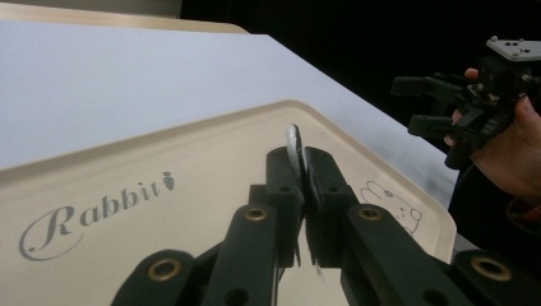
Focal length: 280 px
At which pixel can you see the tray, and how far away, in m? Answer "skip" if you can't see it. column 193, row 153, 0.26 meters
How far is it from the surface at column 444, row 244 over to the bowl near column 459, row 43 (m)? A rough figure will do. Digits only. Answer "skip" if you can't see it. skip
